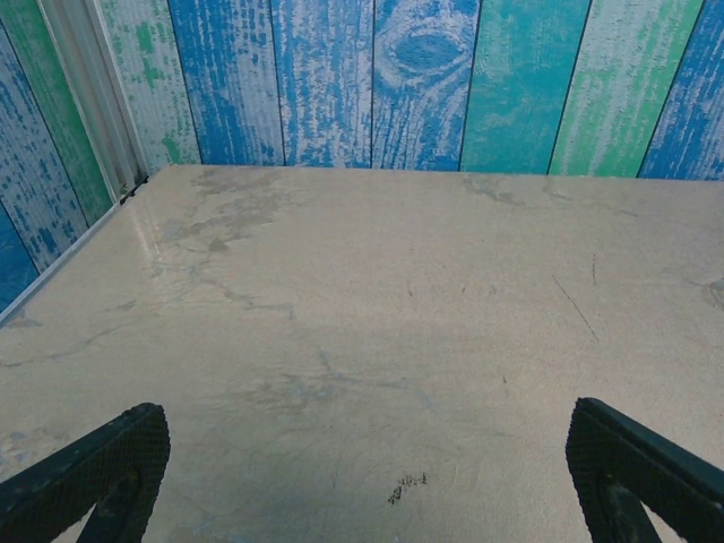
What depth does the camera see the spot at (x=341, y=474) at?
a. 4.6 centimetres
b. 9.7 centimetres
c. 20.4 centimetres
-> c. 20.4 centimetres
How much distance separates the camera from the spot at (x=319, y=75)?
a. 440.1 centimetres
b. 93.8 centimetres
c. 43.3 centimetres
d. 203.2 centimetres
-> c. 43.3 centimetres
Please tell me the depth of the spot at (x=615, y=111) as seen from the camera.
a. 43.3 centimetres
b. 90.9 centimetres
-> a. 43.3 centimetres
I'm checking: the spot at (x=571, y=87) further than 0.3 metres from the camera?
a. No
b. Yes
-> b. Yes
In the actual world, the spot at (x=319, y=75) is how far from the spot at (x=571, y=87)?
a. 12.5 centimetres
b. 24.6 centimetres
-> b. 24.6 centimetres
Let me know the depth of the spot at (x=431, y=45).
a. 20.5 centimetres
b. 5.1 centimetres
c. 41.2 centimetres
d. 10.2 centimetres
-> c. 41.2 centimetres
